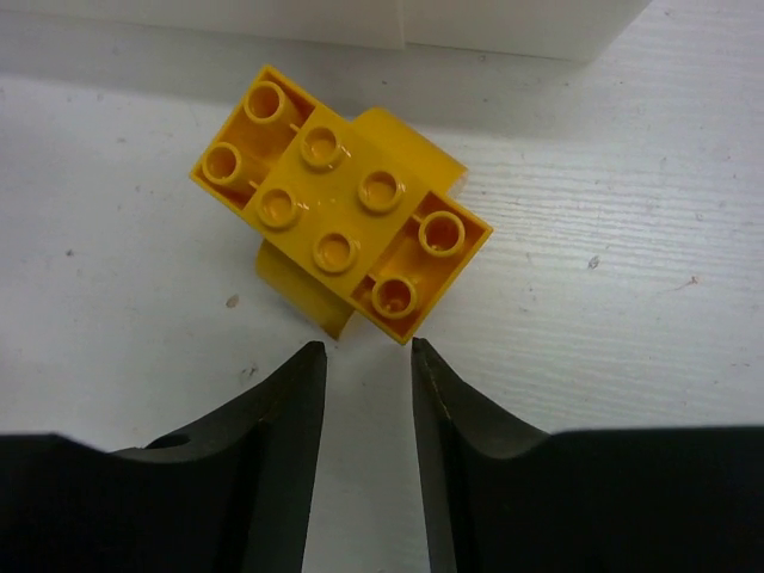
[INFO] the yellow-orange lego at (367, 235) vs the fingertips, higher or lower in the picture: higher
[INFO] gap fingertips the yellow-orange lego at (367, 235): 0.058 metres
